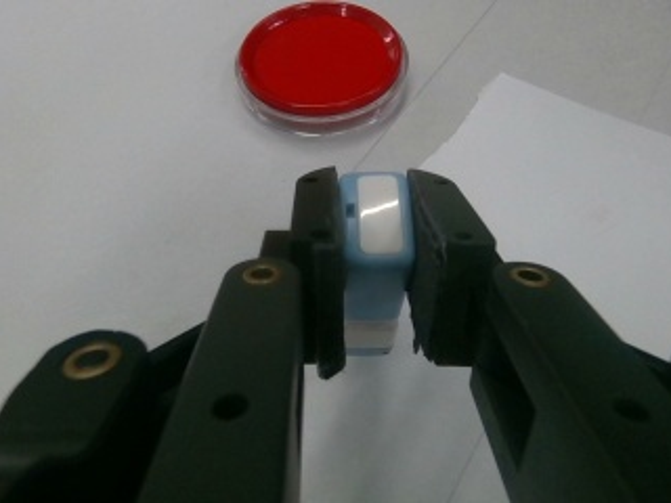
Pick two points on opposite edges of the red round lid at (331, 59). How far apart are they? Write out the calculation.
Physical size ≈ 7.5 cm
Edge pixels: (237, 59), (403, 59)
Size in pixels = 403 - 237 = 166 px
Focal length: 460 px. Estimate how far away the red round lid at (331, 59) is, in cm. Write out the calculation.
Depth = focal length × physical size / size in pixels = 460 × 7.5 / 166 = 20.8 cm
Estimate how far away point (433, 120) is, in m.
0.20
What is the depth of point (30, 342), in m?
0.16
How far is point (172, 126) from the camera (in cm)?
20.7
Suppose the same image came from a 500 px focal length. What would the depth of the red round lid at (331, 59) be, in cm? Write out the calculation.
Depth = focal length × physical size / size in pixels = 500 × 7.5 / 166 = 22.6 cm
